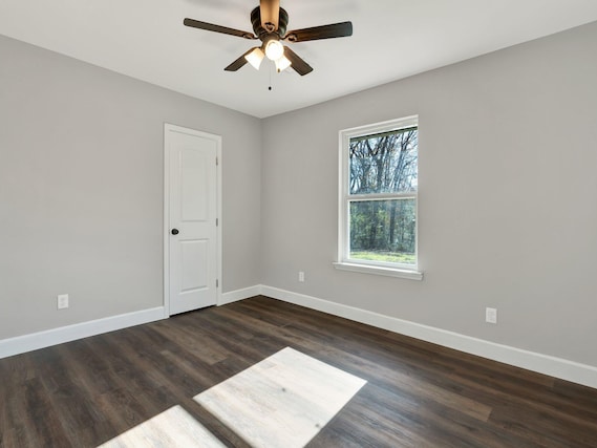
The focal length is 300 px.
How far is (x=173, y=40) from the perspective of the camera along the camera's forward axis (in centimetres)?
243

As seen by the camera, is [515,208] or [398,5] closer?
[398,5]

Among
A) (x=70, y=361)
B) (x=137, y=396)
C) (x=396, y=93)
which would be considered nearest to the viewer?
(x=137, y=396)

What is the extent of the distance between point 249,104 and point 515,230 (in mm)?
3195

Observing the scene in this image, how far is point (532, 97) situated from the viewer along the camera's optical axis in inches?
93.6

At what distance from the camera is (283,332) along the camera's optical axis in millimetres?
3082

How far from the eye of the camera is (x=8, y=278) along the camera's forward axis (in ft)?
8.02

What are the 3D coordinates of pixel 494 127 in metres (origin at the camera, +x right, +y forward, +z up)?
(1.64, 2.54, 0.81)

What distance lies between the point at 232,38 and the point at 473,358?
3.31m

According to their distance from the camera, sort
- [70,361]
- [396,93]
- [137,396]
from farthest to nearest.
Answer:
[396,93] > [70,361] > [137,396]

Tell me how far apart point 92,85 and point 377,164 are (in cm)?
297

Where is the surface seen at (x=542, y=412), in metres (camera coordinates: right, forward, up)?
(1.50, 1.86, -1.16)

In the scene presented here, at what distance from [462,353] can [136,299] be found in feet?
10.6

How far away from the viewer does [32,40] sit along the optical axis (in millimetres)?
2457

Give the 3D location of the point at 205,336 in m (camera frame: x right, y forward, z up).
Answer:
(-0.92, 2.95, -1.11)

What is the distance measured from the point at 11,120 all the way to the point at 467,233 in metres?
3.99

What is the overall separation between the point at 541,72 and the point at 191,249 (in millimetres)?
3751

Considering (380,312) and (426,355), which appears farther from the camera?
(380,312)

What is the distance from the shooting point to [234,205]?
13.6 feet

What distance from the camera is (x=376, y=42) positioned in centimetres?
245

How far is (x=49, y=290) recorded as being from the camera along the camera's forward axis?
2.64 metres

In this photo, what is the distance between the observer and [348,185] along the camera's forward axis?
3.60m
